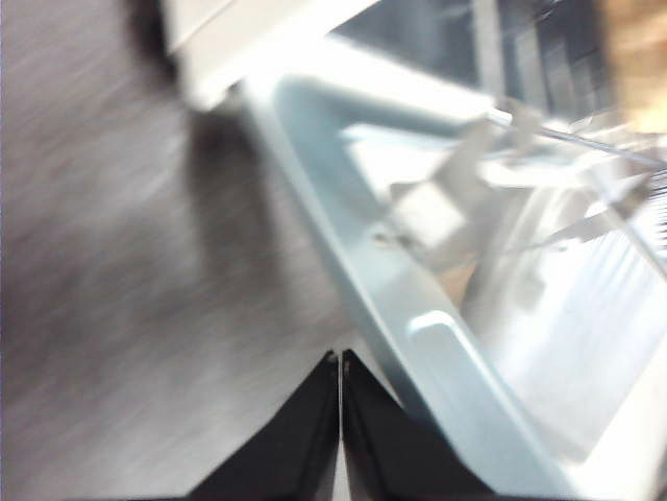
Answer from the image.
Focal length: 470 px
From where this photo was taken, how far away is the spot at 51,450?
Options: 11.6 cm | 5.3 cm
11.6 cm
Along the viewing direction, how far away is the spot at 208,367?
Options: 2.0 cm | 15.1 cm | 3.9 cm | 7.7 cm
15.1 cm
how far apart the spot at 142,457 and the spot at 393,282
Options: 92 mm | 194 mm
92 mm
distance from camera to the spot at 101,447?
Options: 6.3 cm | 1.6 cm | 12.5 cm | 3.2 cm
12.5 cm
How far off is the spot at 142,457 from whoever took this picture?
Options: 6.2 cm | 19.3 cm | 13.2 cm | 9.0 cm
13.2 cm
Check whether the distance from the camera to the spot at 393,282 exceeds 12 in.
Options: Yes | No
No
